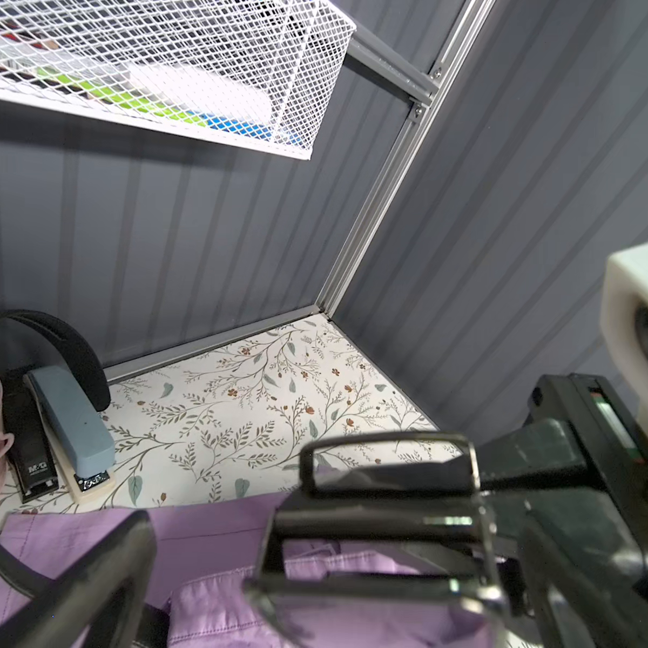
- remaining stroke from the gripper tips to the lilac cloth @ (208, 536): 8in
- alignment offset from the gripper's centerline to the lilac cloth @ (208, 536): left 5in, down 11in
